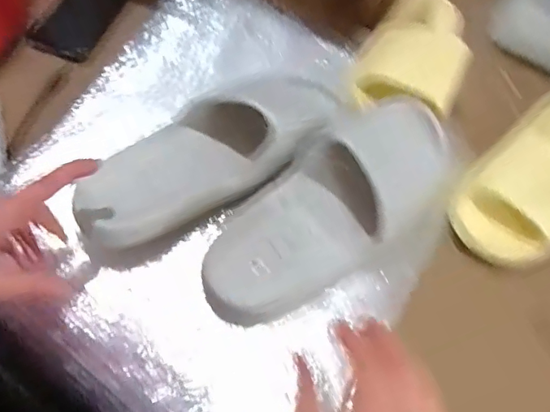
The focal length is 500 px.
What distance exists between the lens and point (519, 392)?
0.440 m

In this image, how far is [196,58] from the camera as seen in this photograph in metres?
0.549

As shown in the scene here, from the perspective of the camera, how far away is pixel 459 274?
1.587ft

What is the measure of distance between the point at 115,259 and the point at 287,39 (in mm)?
326

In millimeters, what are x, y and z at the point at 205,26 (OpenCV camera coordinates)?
(-77, -201, 557)

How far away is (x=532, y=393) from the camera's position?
443mm

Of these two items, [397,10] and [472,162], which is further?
[397,10]

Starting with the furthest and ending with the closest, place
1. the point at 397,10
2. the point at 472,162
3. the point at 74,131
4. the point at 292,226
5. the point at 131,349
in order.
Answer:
the point at 397,10, the point at 472,162, the point at 74,131, the point at 292,226, the point at 131,349

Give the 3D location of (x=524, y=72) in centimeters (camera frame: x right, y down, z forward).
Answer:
(31.9, -17.1, 66.1)

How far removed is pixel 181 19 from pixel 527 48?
0.436 m

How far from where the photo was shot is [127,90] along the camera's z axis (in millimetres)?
522

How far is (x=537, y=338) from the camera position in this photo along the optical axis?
1.542ft

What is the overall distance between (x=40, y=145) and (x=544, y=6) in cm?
64.2

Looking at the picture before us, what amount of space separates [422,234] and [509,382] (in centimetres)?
14.5

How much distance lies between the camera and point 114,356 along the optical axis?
1.309 ft

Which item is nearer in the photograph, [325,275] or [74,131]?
[325,275]

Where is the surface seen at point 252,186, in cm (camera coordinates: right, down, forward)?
(-2.1, -1.8, 45.3)

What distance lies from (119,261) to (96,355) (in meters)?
0.079

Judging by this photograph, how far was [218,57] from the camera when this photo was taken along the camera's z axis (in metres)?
0.556

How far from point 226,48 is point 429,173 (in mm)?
259

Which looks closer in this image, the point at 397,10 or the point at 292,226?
the point at 292,226

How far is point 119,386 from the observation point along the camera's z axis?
15.43 inches

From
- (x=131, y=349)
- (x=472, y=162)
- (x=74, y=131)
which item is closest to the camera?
(x=131, y=349)
